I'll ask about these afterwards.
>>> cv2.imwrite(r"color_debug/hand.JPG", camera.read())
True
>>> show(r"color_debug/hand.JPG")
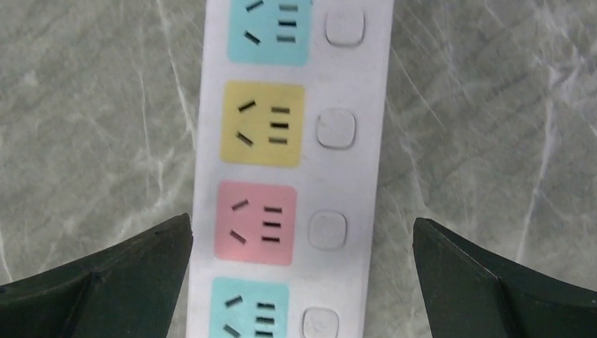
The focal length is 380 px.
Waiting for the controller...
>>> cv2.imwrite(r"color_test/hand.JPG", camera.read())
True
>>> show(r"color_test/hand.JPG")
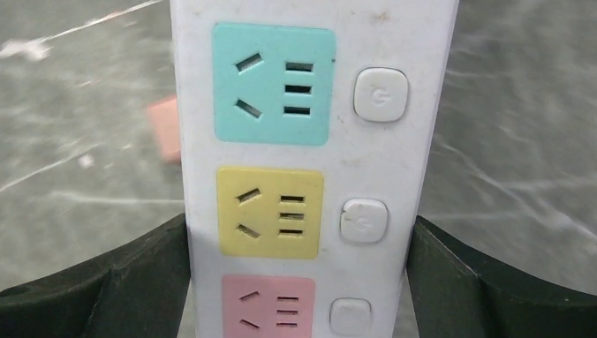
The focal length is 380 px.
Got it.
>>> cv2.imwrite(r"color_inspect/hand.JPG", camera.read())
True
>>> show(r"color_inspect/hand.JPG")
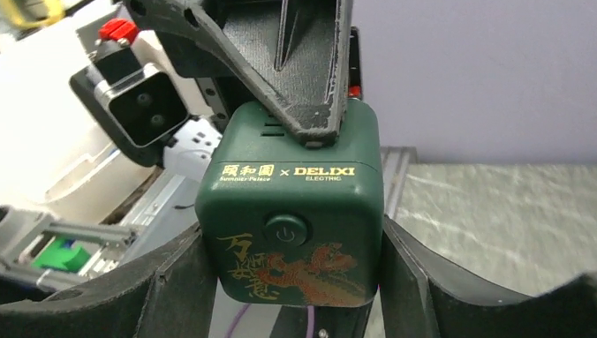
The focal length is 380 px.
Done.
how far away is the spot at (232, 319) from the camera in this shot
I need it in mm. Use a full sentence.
From where the picture was taken, the spot at (232, 319) is about 563 mm away.
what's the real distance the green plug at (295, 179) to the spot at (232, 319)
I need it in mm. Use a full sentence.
distance from the green plug at (295, 179) to the spot at (232, 319) is roughly 513 mm
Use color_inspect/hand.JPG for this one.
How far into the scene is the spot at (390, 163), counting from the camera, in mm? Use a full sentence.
Judging by eye, the spot at (390, 163) is 712 mm from the camera.
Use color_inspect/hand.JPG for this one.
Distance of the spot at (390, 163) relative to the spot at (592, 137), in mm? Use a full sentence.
The spot at (592, 137) and the spot at (390, 163) sit about 318 mm from each other.
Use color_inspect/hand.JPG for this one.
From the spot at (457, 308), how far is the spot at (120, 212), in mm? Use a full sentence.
The distance from the spot at (457, 308) to the spot at (120, 212) is 1125 mm.
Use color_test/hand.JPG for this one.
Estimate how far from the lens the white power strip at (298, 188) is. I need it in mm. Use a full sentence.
Seen from the camera, the white power strip at (298, 188) lies at a depth of 124 mm.
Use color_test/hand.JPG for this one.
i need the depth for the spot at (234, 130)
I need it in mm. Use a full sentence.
The spot at (234, 130) lies at roughly 119 mm from the camera.
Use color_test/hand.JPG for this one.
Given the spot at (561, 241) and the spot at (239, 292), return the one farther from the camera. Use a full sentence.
Depth comparison of the spot at (561, 241) and the spot at (239, 292): the farther is the spot at (561, 241).
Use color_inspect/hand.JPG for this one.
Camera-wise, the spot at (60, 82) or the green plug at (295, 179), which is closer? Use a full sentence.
Comparing the spot at (60, 82) with the green plug at (295, 179), the nearer to the camera is the green plug at (295, 179).
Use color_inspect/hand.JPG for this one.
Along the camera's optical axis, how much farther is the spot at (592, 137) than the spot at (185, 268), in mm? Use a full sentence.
The extra depth of the spot at (592, 137) over the spot at (185, 268) is 458 mm.
